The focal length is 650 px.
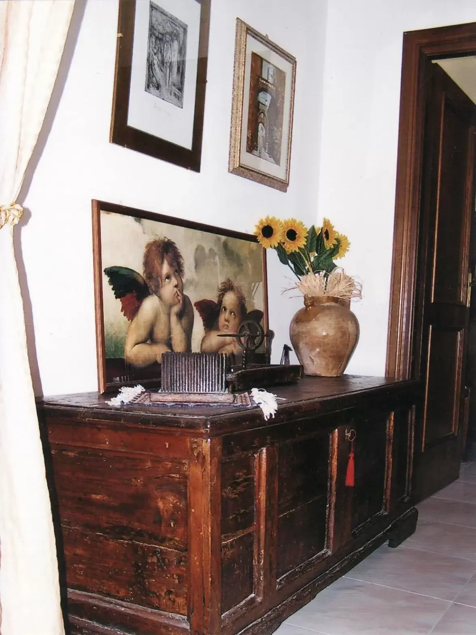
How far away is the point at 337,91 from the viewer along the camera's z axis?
3289 mm

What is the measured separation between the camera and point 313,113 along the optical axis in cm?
323

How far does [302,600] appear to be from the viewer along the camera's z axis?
196 cm

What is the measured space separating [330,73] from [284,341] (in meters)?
1.41

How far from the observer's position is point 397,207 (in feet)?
10.3

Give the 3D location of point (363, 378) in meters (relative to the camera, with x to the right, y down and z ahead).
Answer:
(0.53, 0.26, 2.72)

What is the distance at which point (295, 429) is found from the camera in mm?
1891

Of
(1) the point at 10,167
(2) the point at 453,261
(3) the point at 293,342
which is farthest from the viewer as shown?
(2) the point at 453,261

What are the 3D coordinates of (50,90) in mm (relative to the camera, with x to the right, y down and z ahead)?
(-430, -522, 1485)

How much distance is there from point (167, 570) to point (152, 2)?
1731 mm

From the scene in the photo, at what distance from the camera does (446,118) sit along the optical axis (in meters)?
3.55

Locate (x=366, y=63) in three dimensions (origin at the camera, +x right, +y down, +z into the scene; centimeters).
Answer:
(64, -127, 324)

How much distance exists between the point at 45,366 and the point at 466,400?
3523 mm

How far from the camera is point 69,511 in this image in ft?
5.65

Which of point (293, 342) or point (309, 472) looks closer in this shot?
point (309, 472)

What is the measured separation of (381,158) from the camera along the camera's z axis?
320cm

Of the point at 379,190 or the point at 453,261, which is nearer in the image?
the point at 379,190

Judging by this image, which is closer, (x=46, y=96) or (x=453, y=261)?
(x=46, y=96)

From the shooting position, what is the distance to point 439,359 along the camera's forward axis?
3.67 m

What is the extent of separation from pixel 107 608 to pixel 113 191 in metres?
1.21

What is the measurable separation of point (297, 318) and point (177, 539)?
1353mm

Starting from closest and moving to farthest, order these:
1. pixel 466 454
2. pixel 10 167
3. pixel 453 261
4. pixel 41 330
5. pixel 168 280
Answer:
pixel 10 167 → pixel 41 330 → pixel 168 280 → pixel 453 261 → pixel 466 454

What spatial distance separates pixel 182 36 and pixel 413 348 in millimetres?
1826
